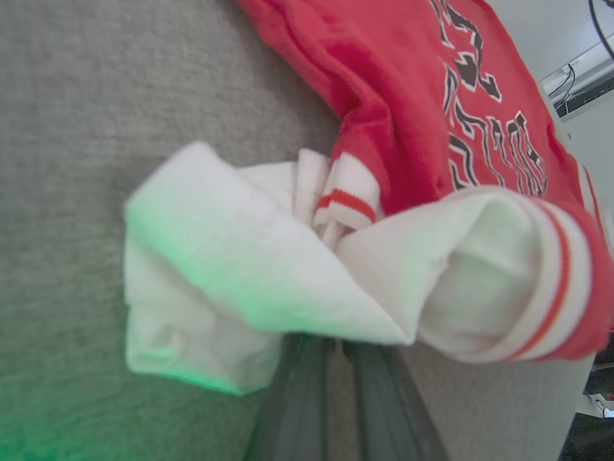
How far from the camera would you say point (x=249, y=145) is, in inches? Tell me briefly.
Roughly 3.6 in from the viewpoint.

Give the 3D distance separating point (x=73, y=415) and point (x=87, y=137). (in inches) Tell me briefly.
Estimated: 2.2 in.

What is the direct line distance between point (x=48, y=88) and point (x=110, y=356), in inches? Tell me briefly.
Somewhere around 2.3 in.

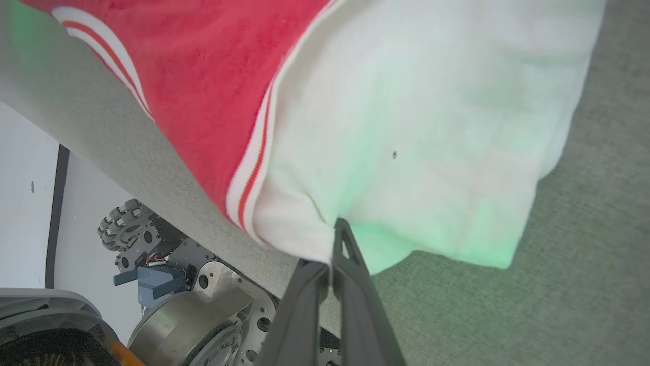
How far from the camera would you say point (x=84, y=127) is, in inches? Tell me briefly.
Roughly 9.0 in from the viewpoint.

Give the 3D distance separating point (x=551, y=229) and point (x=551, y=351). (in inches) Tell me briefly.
Estimated: 2.2 in.

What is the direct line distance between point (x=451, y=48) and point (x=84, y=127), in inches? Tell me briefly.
Somewhere around 12.0 in.

